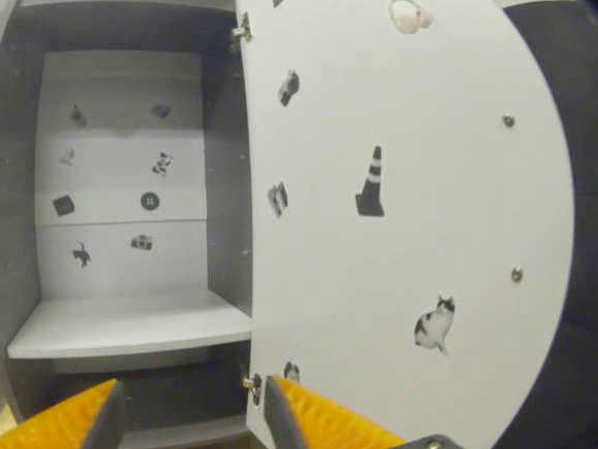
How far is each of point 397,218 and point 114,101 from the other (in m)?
0.627

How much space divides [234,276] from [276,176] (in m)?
0.239

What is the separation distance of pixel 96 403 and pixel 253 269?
35.6 centimetres

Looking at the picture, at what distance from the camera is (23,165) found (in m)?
0.415

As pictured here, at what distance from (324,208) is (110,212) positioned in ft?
1.509

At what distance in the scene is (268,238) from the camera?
1.367 feet

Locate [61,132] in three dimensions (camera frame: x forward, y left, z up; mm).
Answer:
(522, 447, 226)

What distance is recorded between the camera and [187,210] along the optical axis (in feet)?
2.198

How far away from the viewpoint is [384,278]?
10.35 inches

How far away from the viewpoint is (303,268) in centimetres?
35.7

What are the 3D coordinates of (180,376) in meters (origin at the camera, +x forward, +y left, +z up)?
(0.587, 0.223, -0.354)

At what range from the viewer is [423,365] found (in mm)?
224

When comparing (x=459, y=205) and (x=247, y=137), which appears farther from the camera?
(x=247, y=137)

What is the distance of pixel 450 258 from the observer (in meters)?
0.213

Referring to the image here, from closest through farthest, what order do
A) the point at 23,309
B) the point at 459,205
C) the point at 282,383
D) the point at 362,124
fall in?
the point at 282,383
the point at 459,205
the point at 362,124
the point at 23,309

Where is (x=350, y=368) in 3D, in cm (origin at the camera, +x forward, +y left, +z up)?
(28.9, -5.6, -14.9)

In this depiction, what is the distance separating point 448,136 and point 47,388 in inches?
26.82

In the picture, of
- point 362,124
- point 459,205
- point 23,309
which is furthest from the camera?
point 23,309

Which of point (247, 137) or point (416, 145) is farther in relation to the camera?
point (247, 137)

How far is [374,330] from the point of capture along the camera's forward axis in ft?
0.884

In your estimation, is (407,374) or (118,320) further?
(118,320)

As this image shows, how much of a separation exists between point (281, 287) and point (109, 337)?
0.241 m

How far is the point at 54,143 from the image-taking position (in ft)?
1.686
